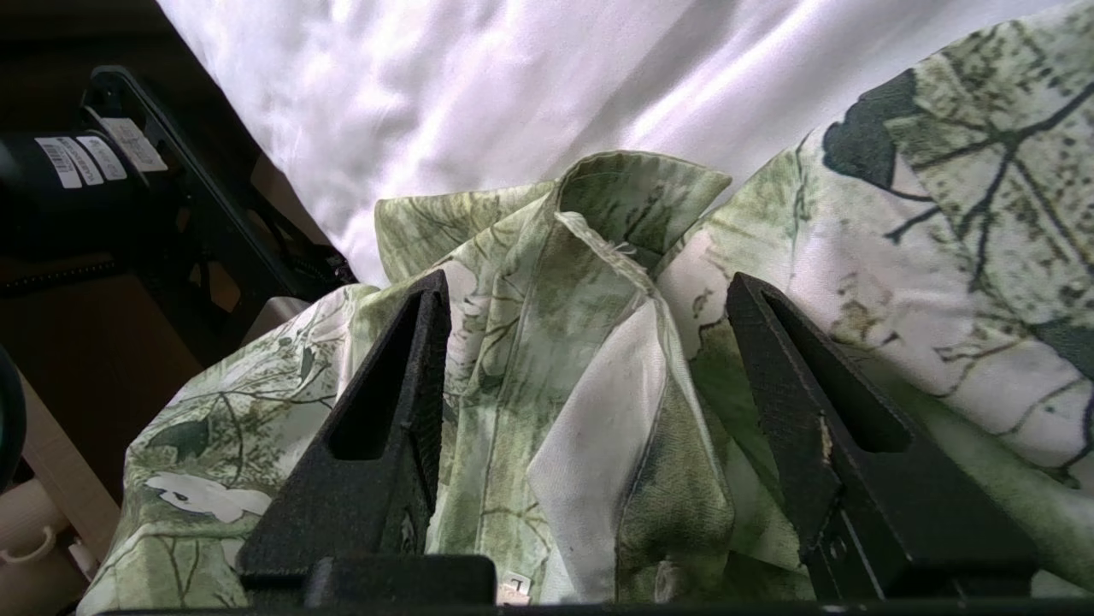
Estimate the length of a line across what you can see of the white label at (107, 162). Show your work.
Real span ≈ 3.4 cm
Endpoints: (88, 136), (120, 179)
Span in the image = √((120 − 88)² + (179 − 136)²) = 54 px
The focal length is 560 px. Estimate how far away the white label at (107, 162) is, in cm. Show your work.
Depth = focal length × real span ÷ span in the image = 560 × 3.4 ÷ 54 = 35.3 cm
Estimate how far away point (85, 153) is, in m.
0.350
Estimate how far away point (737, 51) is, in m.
0.124
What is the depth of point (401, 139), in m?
0.210
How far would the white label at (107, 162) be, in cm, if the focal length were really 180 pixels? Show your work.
Depth = focal length × real span ÷ span in the image = 180 × 3.4 ÷ 54 = 11.3 cm
